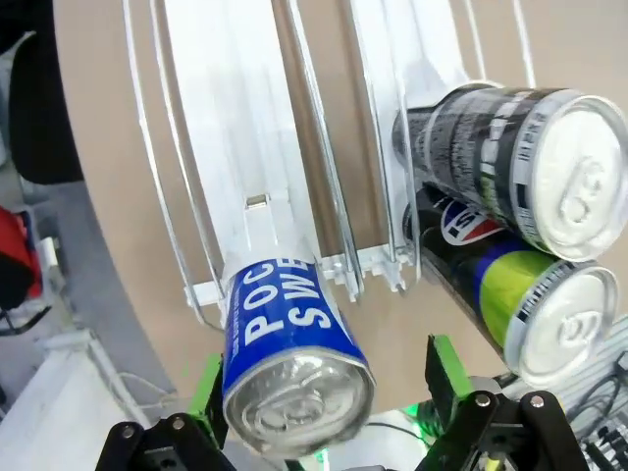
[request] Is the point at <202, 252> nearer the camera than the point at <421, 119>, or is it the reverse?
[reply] The point at <421, 119>.
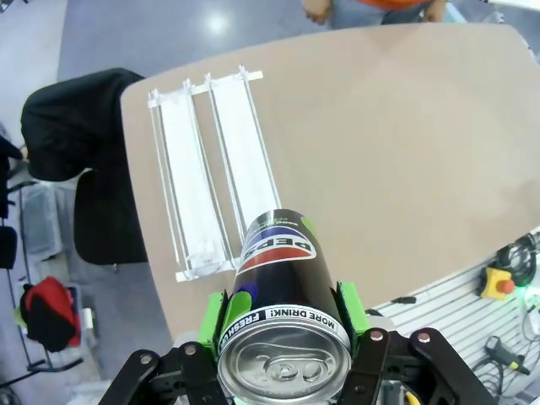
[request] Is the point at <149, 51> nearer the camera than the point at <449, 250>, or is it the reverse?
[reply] The point at <449, 250>.
